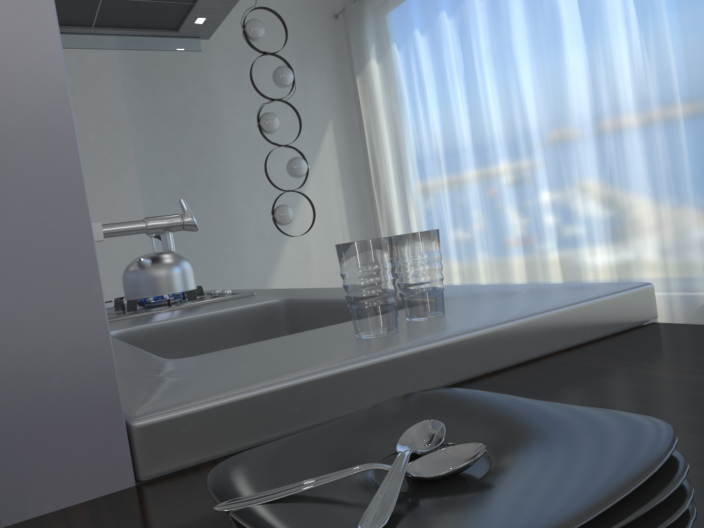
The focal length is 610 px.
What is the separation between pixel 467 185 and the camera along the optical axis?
439 cm

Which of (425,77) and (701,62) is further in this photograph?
(425,77)

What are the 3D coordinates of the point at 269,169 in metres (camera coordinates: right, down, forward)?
(-0.70, -0.80, 5.17)

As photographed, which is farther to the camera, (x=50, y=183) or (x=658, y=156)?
(x=658, y=156)

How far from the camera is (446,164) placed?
4.45 m

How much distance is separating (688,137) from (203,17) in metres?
2.33

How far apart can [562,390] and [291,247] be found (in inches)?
185

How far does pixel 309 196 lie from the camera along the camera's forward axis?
17.5 ft

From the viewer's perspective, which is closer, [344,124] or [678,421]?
[678,421]

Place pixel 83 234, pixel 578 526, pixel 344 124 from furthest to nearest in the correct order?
pixel 344 124 > pixel 83 234 > pixel 578 526

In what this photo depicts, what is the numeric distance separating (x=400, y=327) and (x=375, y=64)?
469 cm

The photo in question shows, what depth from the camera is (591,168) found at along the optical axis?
11.2ft

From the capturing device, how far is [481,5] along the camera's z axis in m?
3.93

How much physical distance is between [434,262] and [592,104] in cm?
292

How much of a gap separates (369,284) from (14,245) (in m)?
0.38

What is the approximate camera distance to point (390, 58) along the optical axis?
16.2ft

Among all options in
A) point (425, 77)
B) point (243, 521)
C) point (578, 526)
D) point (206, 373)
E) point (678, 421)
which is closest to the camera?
point (578, 526)

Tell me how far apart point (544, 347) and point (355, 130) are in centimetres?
502

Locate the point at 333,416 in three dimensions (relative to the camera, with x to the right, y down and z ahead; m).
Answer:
(-0.02, 0.15, 0.61)

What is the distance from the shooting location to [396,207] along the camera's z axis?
520 centimetres

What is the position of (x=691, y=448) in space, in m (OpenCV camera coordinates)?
(0.23, 0.13, 0.42)

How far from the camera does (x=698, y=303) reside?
10.0ft

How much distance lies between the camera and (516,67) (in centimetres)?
384
